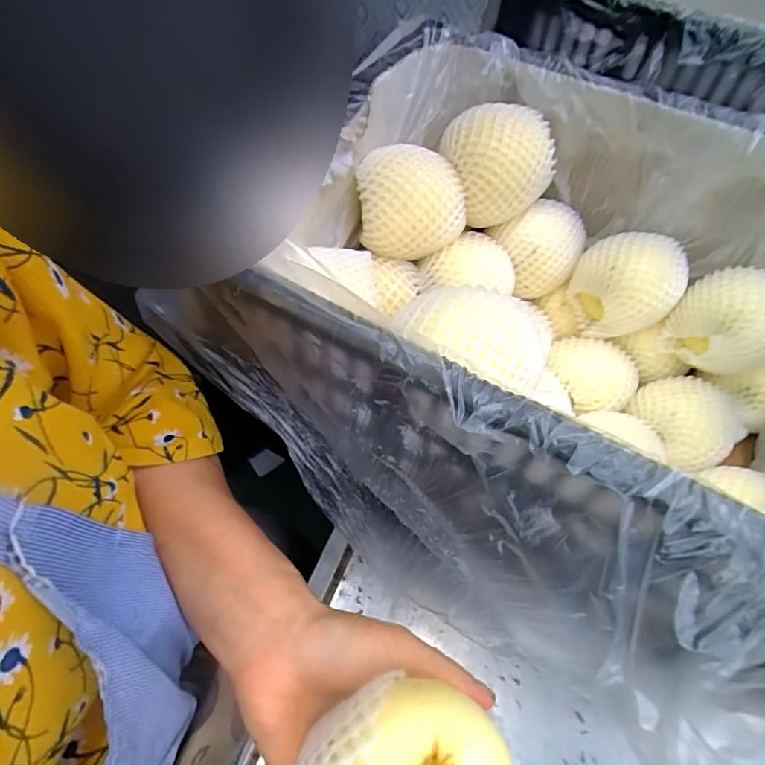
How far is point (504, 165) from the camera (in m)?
0.367
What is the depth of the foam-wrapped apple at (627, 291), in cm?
42.6
